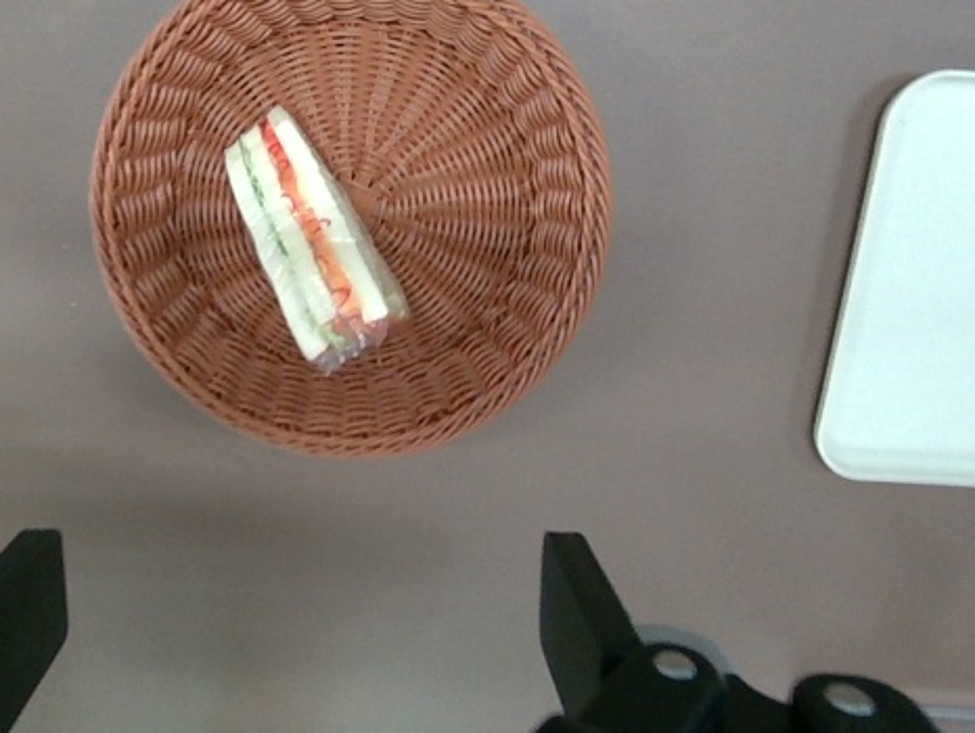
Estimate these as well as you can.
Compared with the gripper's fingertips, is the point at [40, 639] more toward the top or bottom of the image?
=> Bottom.
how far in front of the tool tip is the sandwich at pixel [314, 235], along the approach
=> 266 millimetres.
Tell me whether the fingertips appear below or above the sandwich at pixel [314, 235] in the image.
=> Below.
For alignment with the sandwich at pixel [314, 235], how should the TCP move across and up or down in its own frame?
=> 15 millimetres left, then 33 millimetres up.
